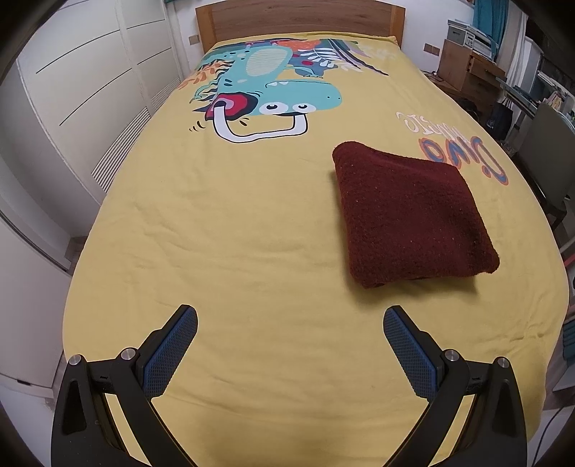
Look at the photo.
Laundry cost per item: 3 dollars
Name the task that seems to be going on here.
Folding or picking up cloth
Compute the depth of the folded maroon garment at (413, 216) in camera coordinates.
0.281 metres
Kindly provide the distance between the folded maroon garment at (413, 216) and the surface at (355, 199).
0.088 metres
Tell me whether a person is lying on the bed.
No, nobody is lying on the bed.
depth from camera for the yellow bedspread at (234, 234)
0.364 metres
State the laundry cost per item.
The laundry cost is 3 dollars per item.
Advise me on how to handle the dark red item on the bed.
Pinch an edge and lift gently
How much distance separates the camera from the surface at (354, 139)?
0.472 metres
